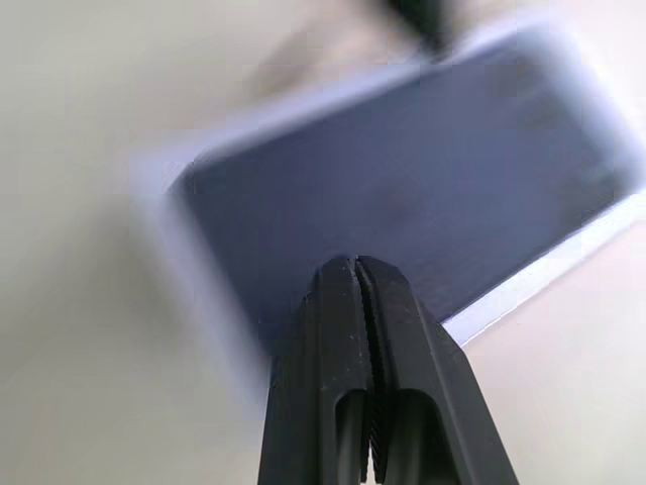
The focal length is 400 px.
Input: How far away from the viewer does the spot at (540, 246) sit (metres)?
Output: 0.125 m.
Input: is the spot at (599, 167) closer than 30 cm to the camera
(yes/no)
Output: Yes.
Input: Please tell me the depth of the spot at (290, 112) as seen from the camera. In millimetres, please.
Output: 117 mm.
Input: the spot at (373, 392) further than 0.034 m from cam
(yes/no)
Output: Yes.
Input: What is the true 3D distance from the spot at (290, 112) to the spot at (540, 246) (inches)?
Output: 3.5 in.
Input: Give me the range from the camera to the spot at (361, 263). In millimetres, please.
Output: 85 mm.
